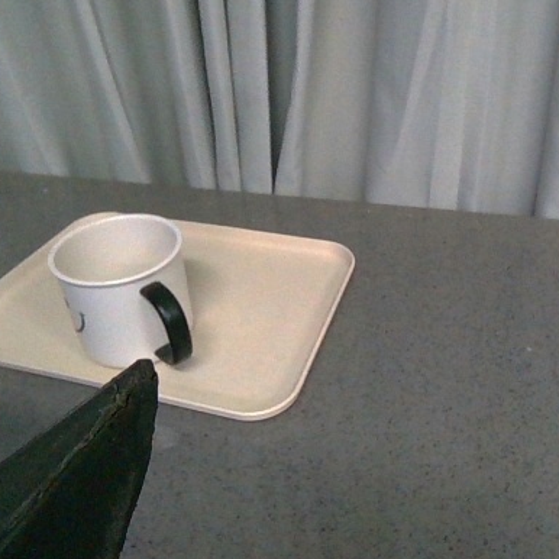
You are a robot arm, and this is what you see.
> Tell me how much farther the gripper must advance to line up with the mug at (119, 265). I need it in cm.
Approx. 32.1cm.
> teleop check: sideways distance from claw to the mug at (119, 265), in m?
Maybe 0.196m to the left.
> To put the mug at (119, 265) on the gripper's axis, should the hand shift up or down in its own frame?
You'd move down.
